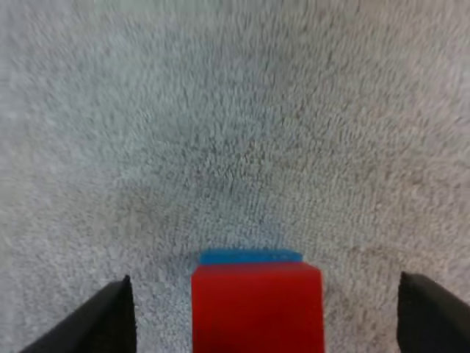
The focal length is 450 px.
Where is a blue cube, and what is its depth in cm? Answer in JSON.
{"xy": [250, 256], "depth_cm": 17.7}
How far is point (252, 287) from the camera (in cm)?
13.6
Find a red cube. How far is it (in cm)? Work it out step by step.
Position in the image: (257, 309)
Opposite edges: (192, 307), (322, 307)
Size in pixels = 322 - 192 = 130 px
Actual size ≈ 3.9 cm
Depth = focal length · actual size / size in pixels = 450 · 3.9 / 130 = 13.5 cm
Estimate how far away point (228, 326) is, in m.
0.134
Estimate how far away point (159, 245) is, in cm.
21.1
